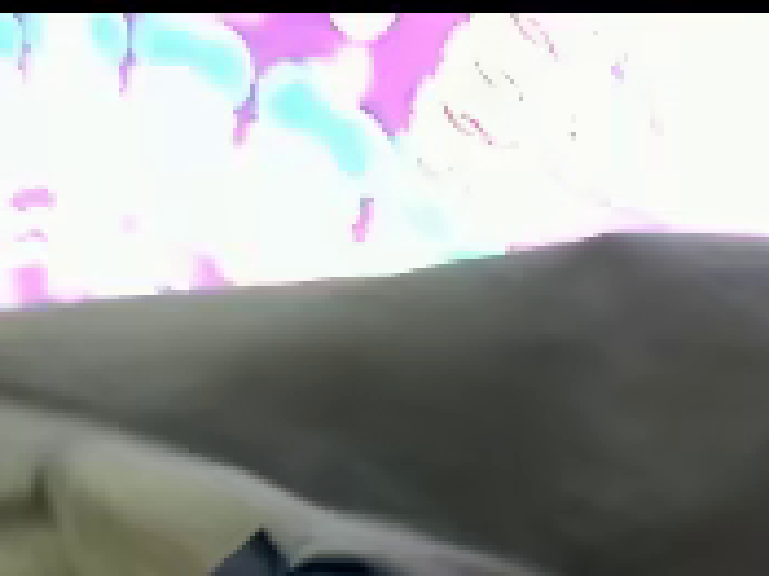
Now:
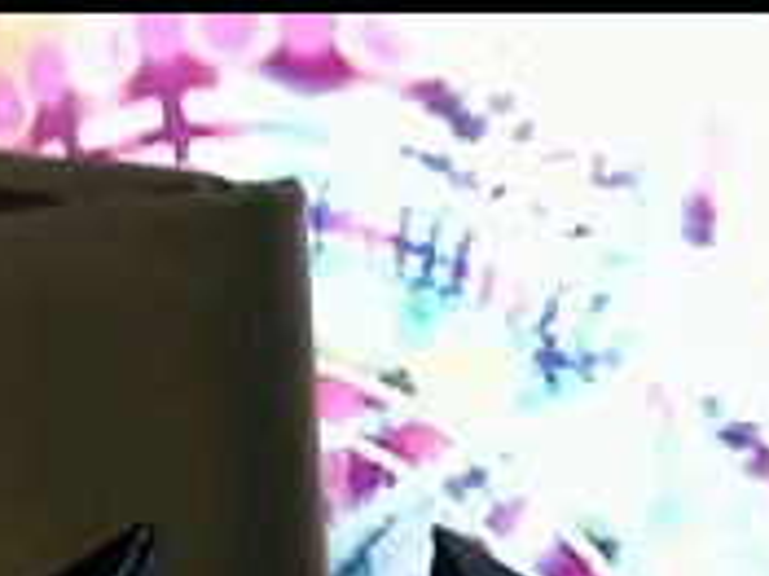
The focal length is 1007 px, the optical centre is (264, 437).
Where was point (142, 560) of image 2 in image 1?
on the gripper
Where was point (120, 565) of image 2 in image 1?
on the gripper
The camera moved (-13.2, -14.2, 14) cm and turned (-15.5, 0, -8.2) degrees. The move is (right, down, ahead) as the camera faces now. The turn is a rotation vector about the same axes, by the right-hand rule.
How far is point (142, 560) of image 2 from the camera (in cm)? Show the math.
Match in image 1: it moves with the camera, so can't triangulate
Depth by eye ≈ 15.2 cm
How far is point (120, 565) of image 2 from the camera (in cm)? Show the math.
Match in image 1: it moves with the camera, so can't triangulate
Depth by eye ≈ 14.6 cm
